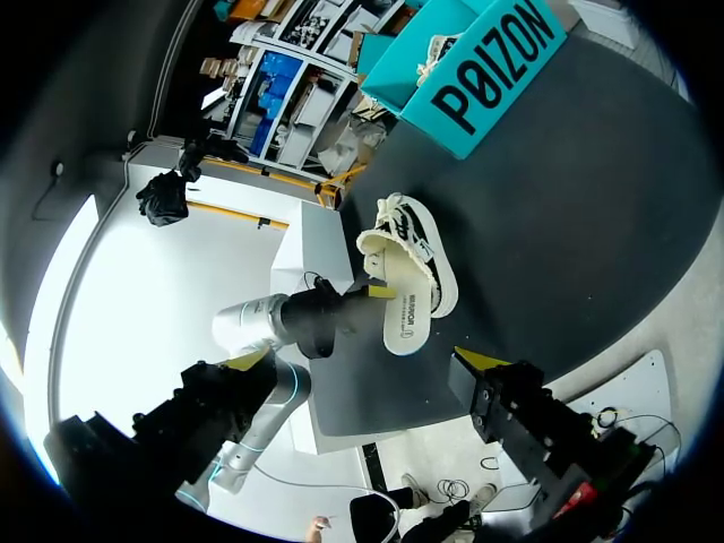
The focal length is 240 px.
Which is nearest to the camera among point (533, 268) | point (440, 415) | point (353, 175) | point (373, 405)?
point (533, 268)

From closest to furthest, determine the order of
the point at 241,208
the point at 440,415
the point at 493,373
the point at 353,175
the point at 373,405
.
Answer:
the point at 493,373 < the point at 440,415 < the point at 373,405 < the point at 241,208 < the point at 353,175

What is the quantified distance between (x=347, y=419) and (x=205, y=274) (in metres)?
1.612

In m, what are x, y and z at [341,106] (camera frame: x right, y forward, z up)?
(-0.241, 2.101, 1.730)

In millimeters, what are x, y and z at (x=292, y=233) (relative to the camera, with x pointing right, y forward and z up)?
(-244, 786, 123)

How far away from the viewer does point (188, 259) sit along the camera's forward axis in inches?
60.05

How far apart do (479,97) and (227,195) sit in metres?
2.272

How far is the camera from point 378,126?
5.268 feet

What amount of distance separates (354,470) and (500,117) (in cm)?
206.5

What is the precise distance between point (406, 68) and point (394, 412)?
0.777 m

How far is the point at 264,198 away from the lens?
84.51 inches

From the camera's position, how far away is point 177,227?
5.137 ft

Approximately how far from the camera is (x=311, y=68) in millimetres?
1594

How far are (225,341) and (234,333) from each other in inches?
1.91

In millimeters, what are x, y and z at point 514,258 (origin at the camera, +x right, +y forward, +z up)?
(204, 276, 15)

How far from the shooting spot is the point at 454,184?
38.8 centimetres

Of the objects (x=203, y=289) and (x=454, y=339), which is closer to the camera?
(x=454, y=339)

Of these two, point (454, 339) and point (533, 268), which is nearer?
point (533, 268)

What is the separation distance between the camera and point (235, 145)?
1750mm

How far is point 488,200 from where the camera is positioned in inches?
12.73

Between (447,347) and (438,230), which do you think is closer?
(447,347)

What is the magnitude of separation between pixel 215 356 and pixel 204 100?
4.326m

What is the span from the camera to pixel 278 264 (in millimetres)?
919
